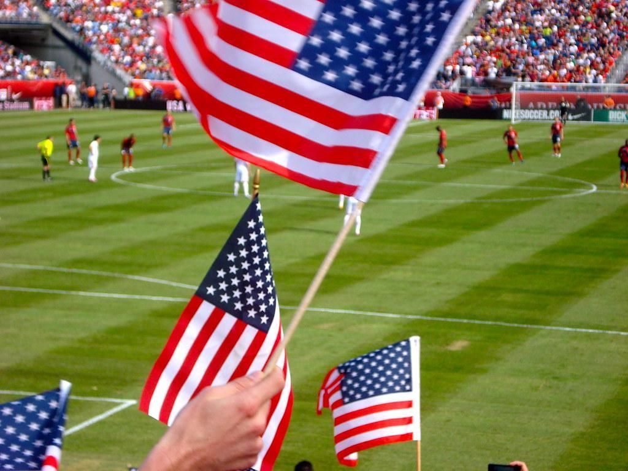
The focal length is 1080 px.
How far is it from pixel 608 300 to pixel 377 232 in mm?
8754

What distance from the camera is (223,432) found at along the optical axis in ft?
12.9

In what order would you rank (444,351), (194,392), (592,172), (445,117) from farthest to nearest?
(445,117)
(592,172)
(444,351)
(194,392)

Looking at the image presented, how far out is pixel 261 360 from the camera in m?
7.70

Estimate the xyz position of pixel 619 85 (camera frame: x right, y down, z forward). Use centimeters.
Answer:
(1729, -848, 6094)

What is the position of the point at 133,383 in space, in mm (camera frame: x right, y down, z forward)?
(-2958, 2425, 17641)

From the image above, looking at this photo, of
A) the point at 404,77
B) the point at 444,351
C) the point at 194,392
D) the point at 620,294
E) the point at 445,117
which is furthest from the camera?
the point at 445,117

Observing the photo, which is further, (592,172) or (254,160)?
(592,172)

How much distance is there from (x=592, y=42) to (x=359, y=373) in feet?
216

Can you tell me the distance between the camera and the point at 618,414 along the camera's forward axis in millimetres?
16297

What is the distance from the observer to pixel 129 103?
75.4 meters

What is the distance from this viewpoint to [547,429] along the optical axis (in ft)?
51.6

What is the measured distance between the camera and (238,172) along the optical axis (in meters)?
36.3

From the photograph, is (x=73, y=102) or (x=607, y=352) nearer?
(x=607, y=352)

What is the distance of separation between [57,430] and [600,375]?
13.7 metres

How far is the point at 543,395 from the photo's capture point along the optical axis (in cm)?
1719

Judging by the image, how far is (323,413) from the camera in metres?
16.6

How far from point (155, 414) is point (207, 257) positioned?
18596mm

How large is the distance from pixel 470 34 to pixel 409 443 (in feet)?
214

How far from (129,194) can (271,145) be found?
102 feet

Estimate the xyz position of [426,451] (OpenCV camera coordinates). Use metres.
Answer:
(1.57, 3.02, 15.07)

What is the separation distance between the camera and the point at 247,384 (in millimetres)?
4133

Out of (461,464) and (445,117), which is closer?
(461,464)
